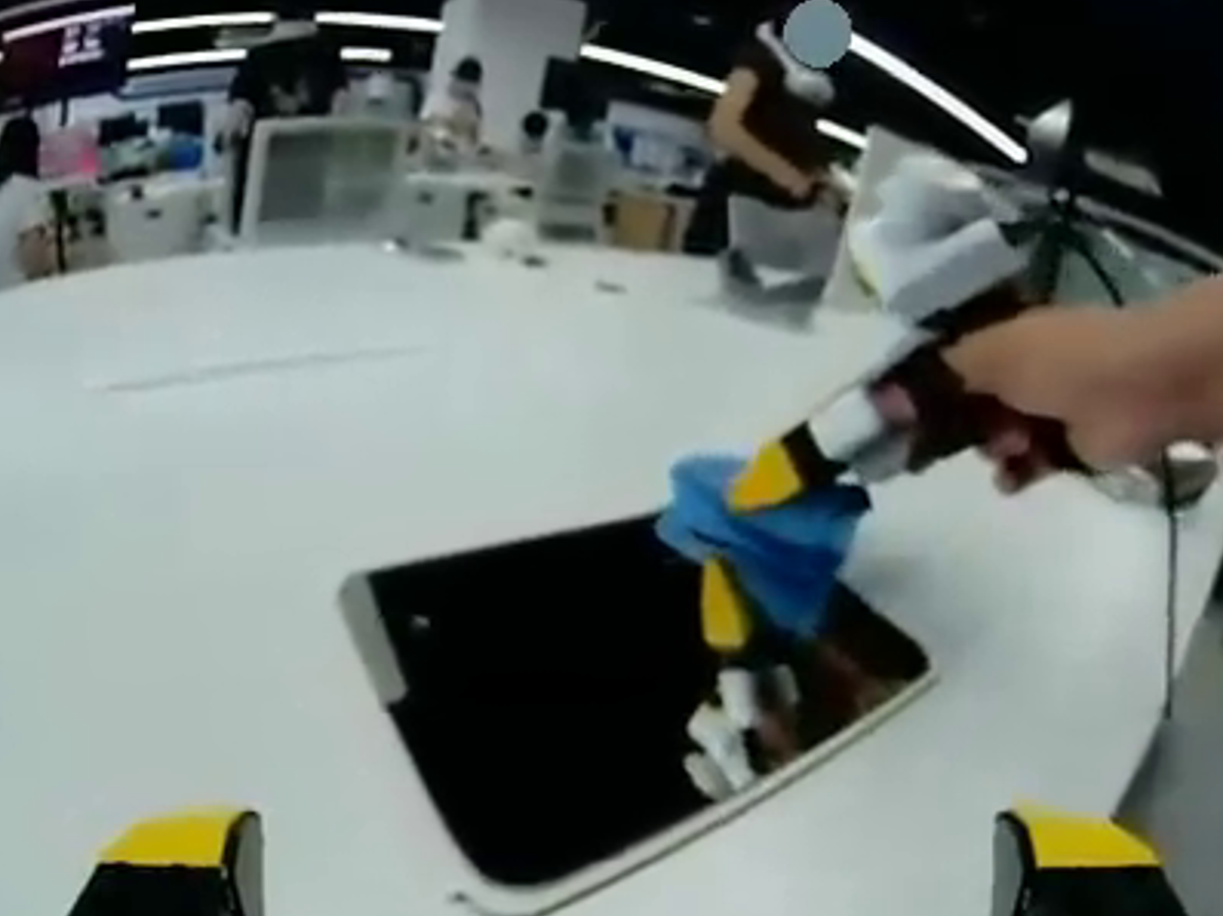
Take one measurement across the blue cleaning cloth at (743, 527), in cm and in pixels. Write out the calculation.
True span ≈ 9.4 cm
Edges: (673, 498), (841, 567)
Apparent span = √((841 - 673)² + (567 - 498)²) = 182 px
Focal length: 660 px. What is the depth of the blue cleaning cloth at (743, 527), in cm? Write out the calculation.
Distance = focal length × true span / apparent span = 660 × 9.4 / 182 = 34.1 cm
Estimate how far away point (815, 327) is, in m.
0.941
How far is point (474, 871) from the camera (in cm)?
16.8
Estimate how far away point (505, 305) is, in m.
0.711
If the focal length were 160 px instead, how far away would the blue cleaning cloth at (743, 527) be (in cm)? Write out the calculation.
Distance = focal length × true span / apparent span = 160 × 9.4 / 182 = 8.3 cm
